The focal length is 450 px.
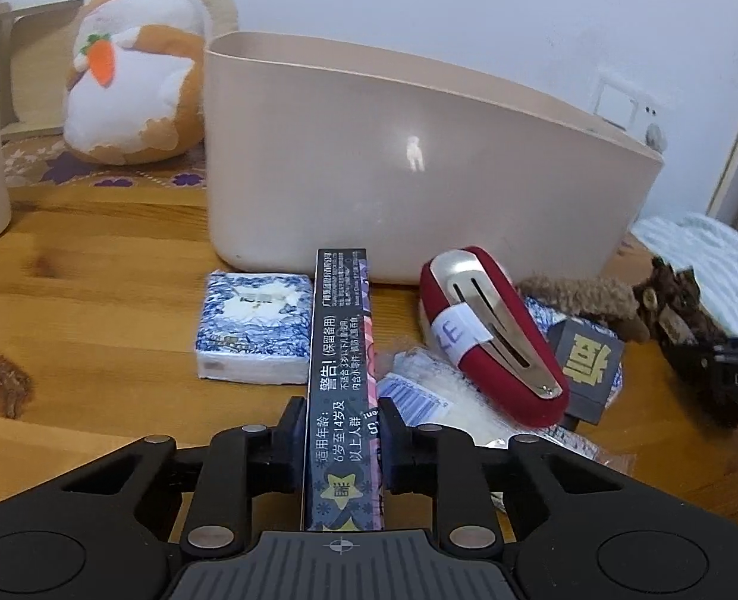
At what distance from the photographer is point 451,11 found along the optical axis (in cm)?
43.4

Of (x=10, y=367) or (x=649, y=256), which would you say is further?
(x=649, y=256)

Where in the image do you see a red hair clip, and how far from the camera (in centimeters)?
(492, 341), 18.0 centimeters

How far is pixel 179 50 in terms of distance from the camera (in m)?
0.28

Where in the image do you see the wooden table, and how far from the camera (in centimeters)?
(46, 329), 17.3 centimeters

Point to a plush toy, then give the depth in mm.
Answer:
(129, 79), 264 mm

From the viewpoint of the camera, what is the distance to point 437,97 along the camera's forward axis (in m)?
0.18

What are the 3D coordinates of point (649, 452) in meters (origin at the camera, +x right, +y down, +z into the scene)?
(0.153, 0.081, 0.194)

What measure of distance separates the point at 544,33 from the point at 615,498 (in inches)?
22.54

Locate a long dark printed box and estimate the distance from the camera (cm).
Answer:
[344, 365], 14.5 cm

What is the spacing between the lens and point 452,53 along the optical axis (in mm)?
465

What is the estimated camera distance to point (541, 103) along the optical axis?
370mm

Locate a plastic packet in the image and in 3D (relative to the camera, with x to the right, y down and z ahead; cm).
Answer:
(439,395), at (2.8, 3.8, 17.3)

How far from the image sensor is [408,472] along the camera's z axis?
0.326 feet

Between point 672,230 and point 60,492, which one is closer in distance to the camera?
point 60,492

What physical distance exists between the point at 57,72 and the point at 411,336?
0.46 meters

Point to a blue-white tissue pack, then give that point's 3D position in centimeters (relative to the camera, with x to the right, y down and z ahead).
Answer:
(254, 329), at (-4.8, 1.3, 18.3)

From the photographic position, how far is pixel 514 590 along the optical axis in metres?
0.05

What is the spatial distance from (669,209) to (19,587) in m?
0.89

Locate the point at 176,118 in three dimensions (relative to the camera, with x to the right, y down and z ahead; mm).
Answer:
(-143, -138, 291)

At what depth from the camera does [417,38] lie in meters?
0.45

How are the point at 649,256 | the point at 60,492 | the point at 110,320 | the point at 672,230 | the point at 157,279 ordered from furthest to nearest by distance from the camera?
the point at 672,230, the point at 649,256, the point at 157,279, the point at 110,320, the point at 60,492

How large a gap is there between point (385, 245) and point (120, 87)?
233 mm
